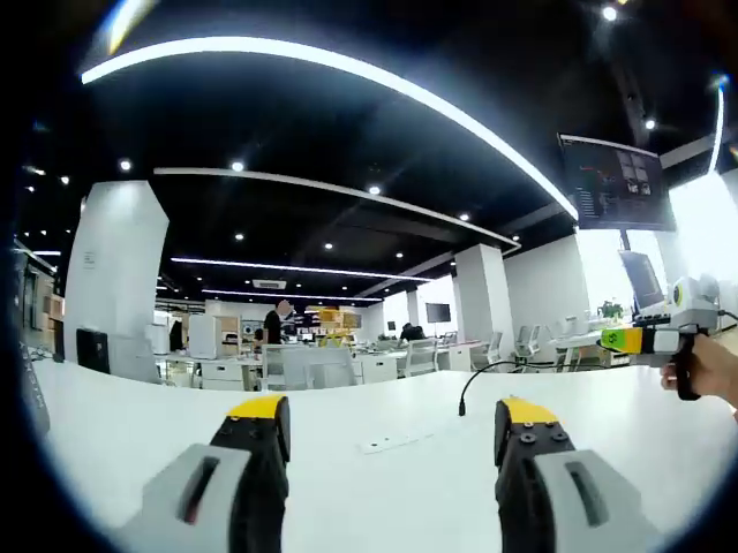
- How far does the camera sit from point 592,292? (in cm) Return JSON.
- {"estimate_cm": 332.9}
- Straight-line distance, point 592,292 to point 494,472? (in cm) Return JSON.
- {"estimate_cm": 478.6}
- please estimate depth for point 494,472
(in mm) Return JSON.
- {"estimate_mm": 229}
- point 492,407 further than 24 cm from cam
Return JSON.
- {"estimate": true}
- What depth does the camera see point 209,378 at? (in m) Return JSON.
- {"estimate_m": 1.572}
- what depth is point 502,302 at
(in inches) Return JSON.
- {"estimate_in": 165.9}
